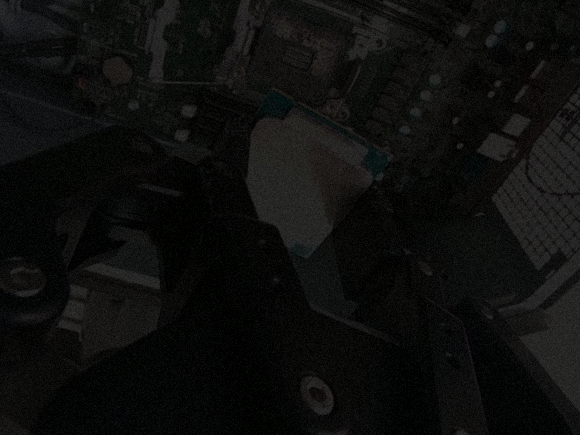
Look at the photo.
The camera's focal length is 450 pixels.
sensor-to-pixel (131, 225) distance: 10.3 centimeters
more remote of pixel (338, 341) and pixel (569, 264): pixel (569, 264)
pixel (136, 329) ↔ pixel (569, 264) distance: 32.4 centimeters
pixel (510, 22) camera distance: 28.8 centimeters
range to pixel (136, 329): 38.9 centimeters
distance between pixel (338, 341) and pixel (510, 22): 28.4 centimeters
